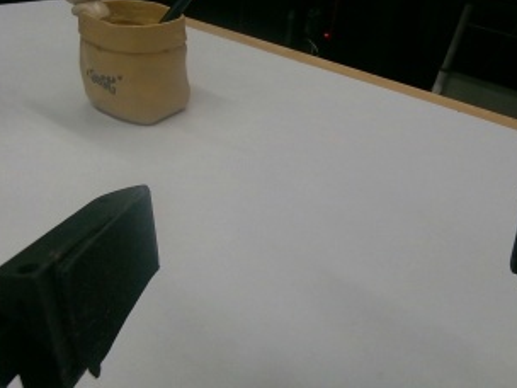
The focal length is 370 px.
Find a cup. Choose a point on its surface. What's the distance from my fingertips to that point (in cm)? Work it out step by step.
Where the fingertips would meet: pixel (329, 205), depth ≈ 11.2 cm
Cup: pixel (135, 75), depth ≈ 26.8 cm
Ahead = object depth - fingertip depth = 26.8 - 11.2 = 15.6 cm
Right of the fingertips ≈ -12.9 cm
Down from the fingertips ≈ -8.5 cm
Distance = √(ahead² + right² + down²) = √(15.6² + (-12.9)² + (-8.5)²) = 22.0 cm
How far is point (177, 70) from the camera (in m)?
0.290
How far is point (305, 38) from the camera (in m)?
1.935
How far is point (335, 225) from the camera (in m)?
0.228
